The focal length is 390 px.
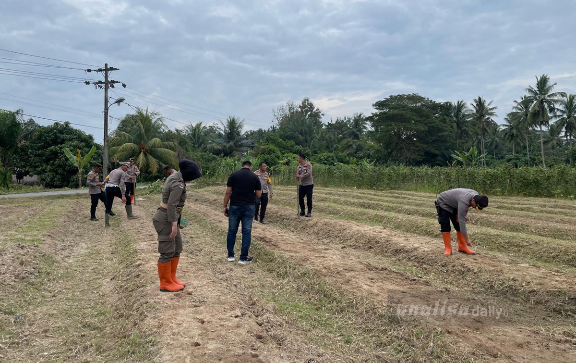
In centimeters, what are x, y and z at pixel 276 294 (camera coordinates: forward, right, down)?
(540, -16, 155)

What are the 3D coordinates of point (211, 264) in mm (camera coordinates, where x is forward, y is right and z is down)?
(6852, -1333, 1438)

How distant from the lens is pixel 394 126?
47281mm

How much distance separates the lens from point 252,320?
4.12m

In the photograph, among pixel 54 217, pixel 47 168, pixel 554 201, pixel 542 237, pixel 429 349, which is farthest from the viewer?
pixel 47 168

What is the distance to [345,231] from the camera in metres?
9.31

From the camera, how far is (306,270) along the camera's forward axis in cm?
610

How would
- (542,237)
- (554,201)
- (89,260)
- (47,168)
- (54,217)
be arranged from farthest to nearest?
(47,168), (554,201), (54,217), (542,237), (89,260)

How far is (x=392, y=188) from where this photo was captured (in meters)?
23.5

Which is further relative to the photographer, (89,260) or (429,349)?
(89,260)

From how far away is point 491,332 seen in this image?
407 centimetres

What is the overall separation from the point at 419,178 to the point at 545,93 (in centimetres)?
3655

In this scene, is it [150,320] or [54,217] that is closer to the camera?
[150,320]

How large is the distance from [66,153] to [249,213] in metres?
25.4

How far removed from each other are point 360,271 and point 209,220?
21.1 ft

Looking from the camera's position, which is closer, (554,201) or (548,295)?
(548,295)

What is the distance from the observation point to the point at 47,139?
3055 centimetres

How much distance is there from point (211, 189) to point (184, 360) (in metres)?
22.1

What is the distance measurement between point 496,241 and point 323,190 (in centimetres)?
1400

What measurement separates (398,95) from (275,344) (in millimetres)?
52484

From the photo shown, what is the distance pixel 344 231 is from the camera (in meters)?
9.34

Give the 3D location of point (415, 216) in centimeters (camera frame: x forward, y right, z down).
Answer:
(1164, 377, 104)

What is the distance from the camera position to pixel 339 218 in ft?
39.3
